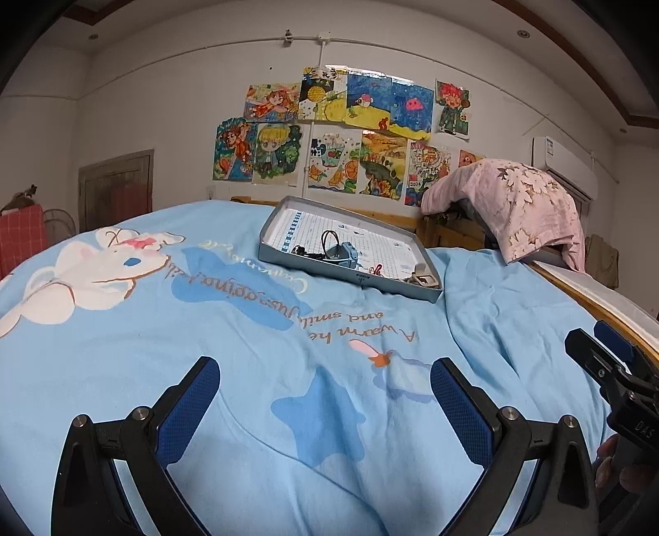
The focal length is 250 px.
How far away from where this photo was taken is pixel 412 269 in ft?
1.80

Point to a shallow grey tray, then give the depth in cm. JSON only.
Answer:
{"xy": [321, 270], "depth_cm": 43.1}

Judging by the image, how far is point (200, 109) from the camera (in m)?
1.10

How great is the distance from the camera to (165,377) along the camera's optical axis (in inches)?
6.26

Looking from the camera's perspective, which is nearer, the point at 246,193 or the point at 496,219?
the point at 496,219

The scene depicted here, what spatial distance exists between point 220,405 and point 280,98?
1.48 meters

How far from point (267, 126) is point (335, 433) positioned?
4.741ft

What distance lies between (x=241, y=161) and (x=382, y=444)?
1.45 m

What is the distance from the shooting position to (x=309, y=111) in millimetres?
1135

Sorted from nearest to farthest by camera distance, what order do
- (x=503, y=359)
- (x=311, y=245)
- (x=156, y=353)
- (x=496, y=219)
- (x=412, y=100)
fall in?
(x=156, y=353)
(x=503, y=359)
(x=311, y=245)
(x=496, y=219)
(x=412, y=100)

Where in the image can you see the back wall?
[384, 56]

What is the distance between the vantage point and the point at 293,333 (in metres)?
0.27

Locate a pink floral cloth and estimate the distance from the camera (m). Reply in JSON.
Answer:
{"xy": [515, 202], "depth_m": 0.582}

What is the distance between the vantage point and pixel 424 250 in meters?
0.58

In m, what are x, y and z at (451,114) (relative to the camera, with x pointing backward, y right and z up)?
(-1.101, 0.737, 1.017)

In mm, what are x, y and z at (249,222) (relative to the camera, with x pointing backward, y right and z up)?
(-486, -154, 131)

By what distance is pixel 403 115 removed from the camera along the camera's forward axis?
1.13 m

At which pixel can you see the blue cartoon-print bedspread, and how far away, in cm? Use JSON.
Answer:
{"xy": [206, 330], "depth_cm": 22.0}

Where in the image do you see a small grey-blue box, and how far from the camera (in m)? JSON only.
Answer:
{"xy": [344, 252], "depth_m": 0.455}

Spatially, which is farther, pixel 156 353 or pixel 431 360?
pixel 431 360

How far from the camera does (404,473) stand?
0.13 meters

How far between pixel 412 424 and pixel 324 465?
7.1cm
